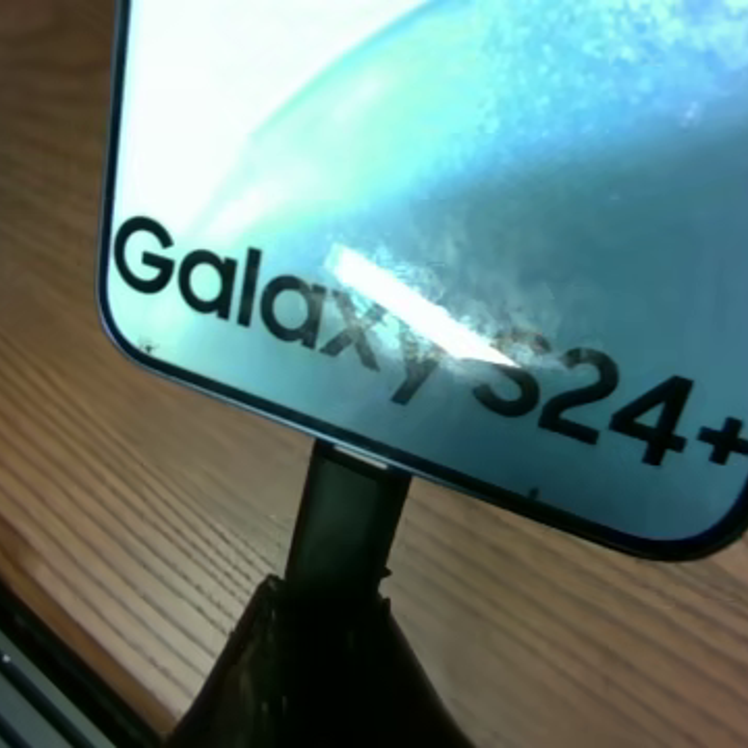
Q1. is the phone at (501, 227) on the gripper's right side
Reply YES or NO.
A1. YES

